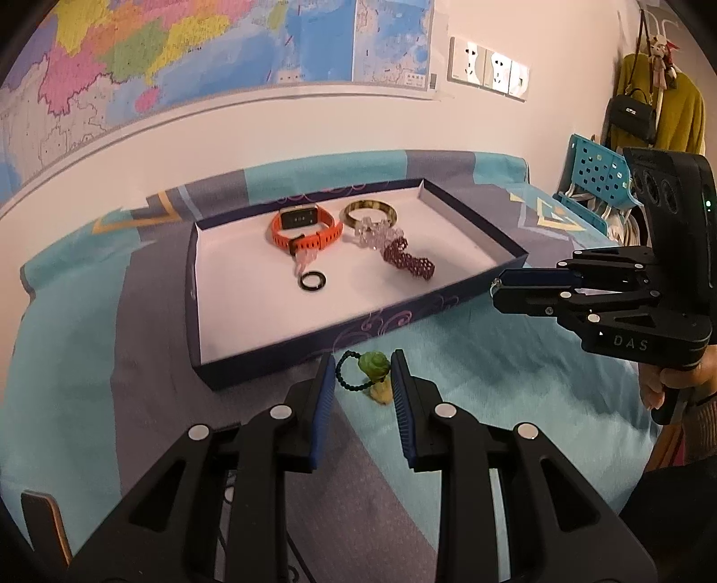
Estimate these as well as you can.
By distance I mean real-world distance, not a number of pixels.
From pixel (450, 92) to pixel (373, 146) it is 184 mm.
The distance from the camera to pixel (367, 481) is 126 mm.
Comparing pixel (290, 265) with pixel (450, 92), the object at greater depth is pixel (450, 92).
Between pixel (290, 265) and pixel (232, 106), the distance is 234 mm.
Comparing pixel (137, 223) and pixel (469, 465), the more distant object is pixel (137, 223).
